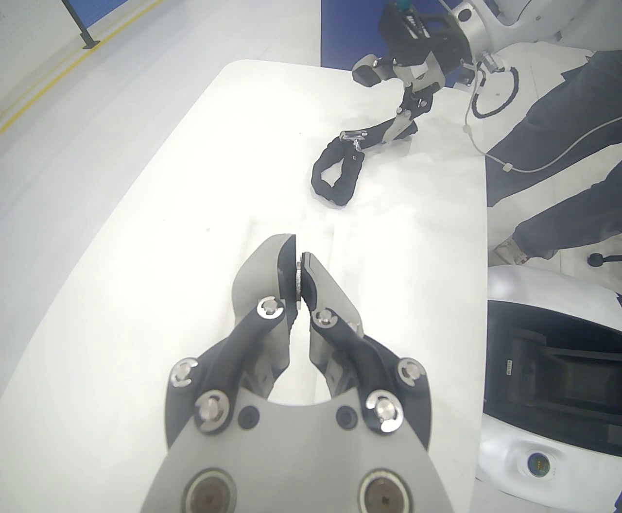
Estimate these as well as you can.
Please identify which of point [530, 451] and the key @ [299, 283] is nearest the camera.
The key @ [299, 283]
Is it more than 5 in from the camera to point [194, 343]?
Yes
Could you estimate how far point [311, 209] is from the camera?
37.9 cm
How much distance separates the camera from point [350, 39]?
61.8 cm
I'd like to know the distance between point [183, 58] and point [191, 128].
210.7 cm
